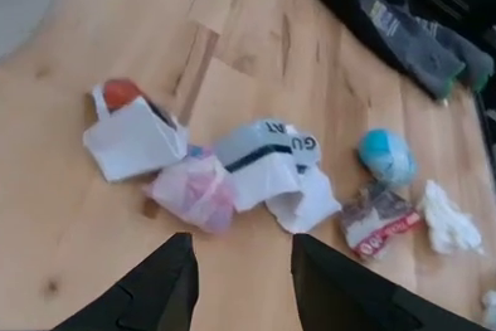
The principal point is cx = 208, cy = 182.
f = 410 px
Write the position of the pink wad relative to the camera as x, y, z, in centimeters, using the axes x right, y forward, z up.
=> (-0.9, 23.8, -0.5)
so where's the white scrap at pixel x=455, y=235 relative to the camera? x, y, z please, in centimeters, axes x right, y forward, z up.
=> (21.3, 34.9, -4.6)
